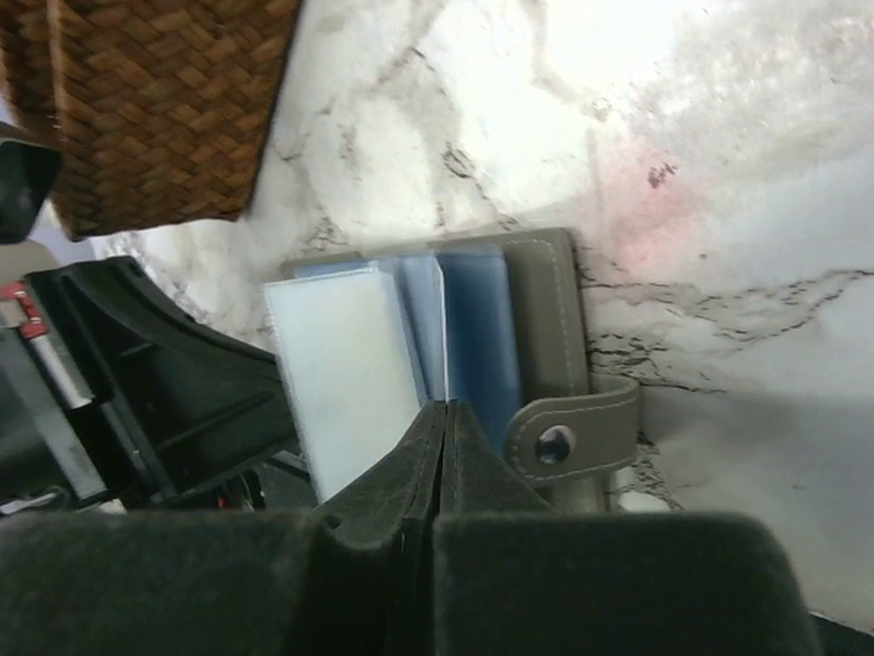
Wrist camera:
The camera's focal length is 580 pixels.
gripper tip distance to the woven tray at x=167, y=71: 7 inches.
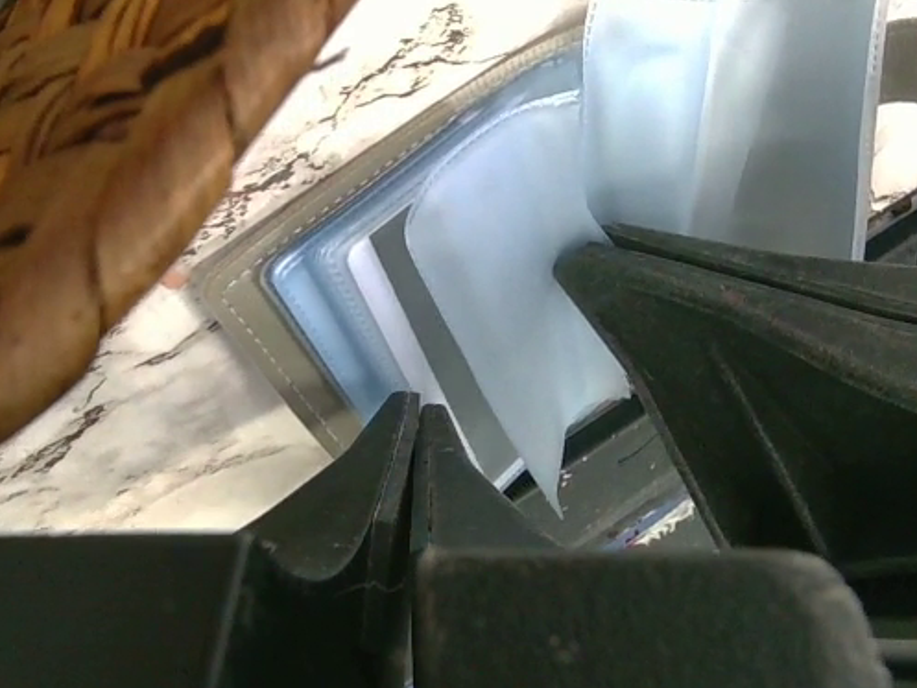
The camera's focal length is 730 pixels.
gripper tip distance to the woven tray at x=52, y=165: 4 inches.
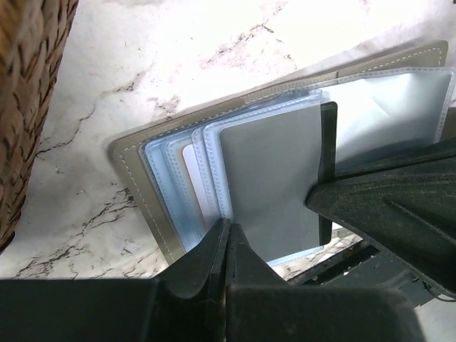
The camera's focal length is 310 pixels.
gripper tip distance to the grey card holder at x=129, y=162: 2 inches.
